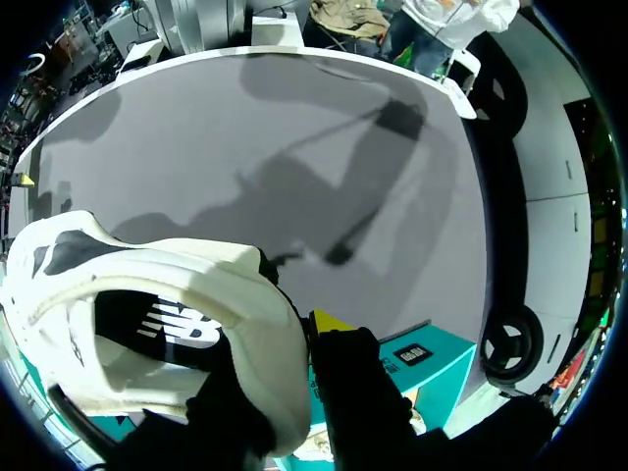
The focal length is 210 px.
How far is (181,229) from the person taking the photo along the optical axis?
0.28 m

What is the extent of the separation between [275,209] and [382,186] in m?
0.20

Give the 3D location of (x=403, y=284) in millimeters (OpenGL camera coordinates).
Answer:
(183, -93, -357)

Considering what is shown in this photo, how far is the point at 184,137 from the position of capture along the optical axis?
0.910 feet

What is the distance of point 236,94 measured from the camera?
299 millimetres

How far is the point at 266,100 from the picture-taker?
311mm

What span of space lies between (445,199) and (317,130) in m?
0.32

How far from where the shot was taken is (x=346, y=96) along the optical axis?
13.68 inches

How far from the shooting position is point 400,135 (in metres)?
0.37

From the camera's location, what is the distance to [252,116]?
0.30 m

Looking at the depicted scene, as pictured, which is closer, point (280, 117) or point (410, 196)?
point (280, 117)

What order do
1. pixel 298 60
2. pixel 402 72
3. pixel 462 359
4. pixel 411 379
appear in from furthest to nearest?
1. pixel 402 72
2. pixel 298 60
3. pixel 462 359
4. pixel 411 379

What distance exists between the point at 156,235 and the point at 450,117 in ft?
2.50

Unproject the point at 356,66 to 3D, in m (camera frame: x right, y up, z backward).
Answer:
(0.117, 0.399, -0.362)

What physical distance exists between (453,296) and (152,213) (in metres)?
0.64

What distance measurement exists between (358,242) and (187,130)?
351 mm

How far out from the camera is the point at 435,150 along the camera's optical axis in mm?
394

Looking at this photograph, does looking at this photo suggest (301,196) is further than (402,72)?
No

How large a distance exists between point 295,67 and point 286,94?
0.298 ft

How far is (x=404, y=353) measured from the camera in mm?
288

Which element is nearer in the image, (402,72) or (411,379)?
(411,379)

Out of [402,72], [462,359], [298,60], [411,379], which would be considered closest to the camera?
[411,379]

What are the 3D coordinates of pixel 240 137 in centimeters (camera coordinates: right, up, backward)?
(-10.7, 15.7, -29.9)
